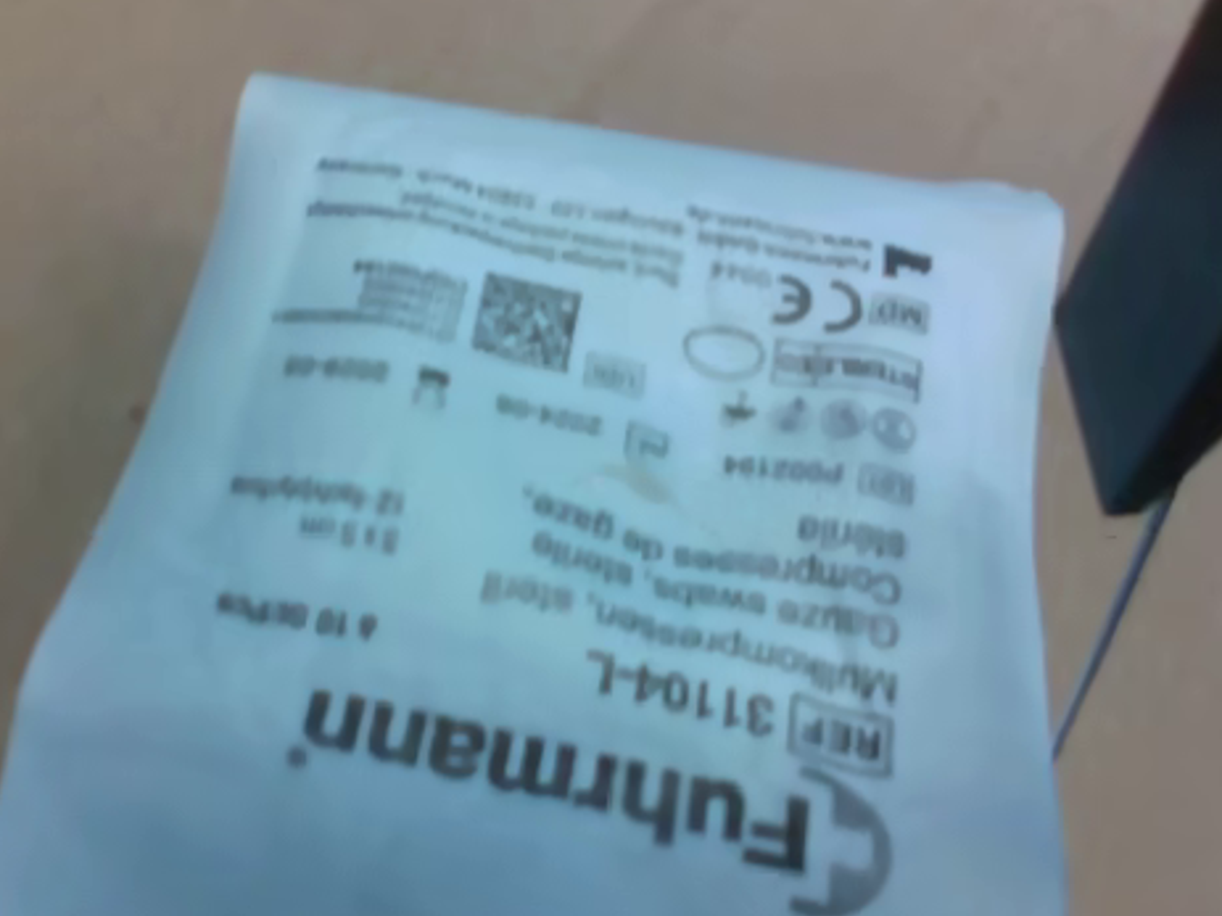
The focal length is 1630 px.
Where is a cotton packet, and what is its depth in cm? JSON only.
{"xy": [560, 629], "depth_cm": 11.6}
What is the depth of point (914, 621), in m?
0.120
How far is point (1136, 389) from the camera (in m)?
0.109
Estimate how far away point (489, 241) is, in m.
0.137
